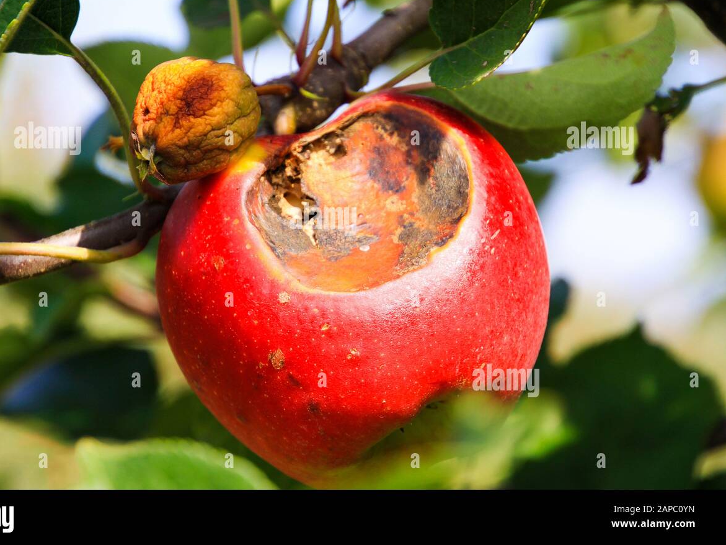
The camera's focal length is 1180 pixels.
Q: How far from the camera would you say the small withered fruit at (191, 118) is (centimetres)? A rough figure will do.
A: 20cm.
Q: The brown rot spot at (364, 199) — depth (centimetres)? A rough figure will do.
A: 22cm.
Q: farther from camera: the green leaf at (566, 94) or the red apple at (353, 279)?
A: The green leaf.
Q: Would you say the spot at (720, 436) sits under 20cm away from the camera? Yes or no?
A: No.
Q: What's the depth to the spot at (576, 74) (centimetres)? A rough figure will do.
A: 24cm.
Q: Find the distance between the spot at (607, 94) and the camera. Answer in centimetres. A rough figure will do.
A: 24cm.
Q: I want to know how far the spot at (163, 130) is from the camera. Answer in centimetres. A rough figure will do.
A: 20cm.
